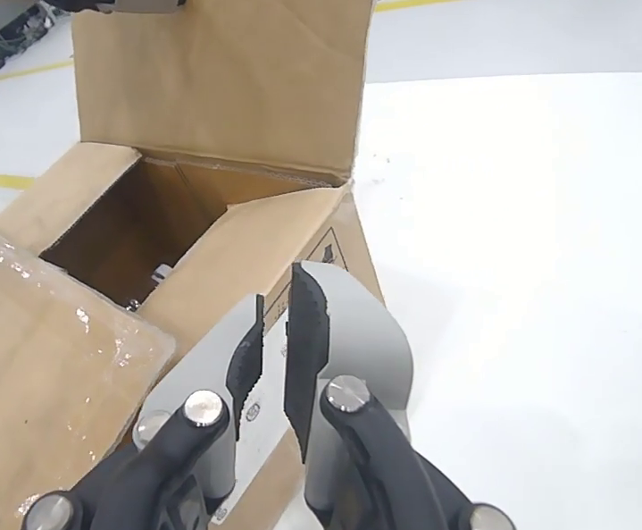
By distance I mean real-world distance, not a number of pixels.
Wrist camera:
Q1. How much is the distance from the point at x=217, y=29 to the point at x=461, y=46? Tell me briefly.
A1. roughly 183 centimetres

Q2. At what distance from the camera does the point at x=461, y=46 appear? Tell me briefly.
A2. The depth is 184 centimetres.

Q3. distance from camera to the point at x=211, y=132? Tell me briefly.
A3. Estimated at 30 centimetres.

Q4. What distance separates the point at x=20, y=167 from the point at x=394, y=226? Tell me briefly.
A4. I'd say 279 centimetres.

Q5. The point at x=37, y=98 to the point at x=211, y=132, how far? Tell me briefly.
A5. 373 centimetres

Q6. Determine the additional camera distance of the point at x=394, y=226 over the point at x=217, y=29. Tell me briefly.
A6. 15 centimetres more distance.

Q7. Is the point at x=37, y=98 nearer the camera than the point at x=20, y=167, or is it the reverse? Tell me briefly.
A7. The point at x=20, y=167 is nearer.

